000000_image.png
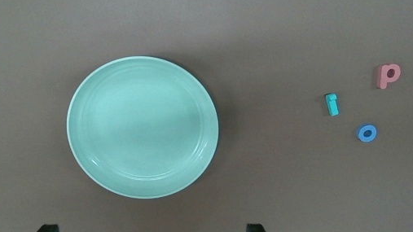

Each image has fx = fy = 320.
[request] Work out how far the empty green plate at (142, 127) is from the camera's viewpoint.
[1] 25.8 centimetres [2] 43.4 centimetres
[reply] 2
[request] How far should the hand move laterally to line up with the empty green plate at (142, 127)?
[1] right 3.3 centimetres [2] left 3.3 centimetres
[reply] 2
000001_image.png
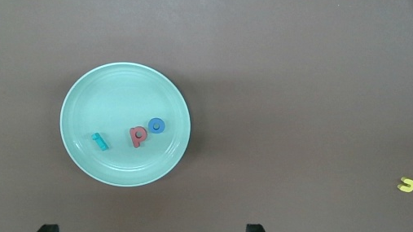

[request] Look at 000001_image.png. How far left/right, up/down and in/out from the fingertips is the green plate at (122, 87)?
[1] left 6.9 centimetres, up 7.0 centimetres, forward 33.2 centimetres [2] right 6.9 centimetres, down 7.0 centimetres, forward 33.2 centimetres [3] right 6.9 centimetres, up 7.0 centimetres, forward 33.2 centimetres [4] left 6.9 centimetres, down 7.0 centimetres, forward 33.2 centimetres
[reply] 1
